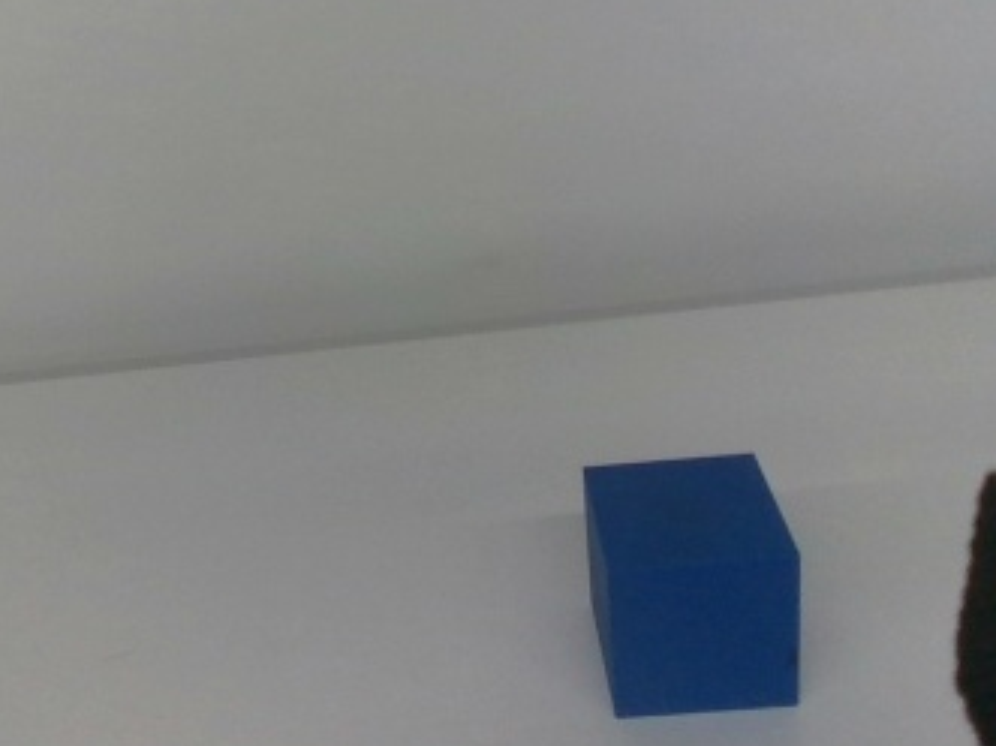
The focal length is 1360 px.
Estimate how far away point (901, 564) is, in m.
0.424
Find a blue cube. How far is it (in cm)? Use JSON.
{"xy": [690, 542], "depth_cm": 35.8}
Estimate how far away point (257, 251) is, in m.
0.631
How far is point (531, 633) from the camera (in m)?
0.411
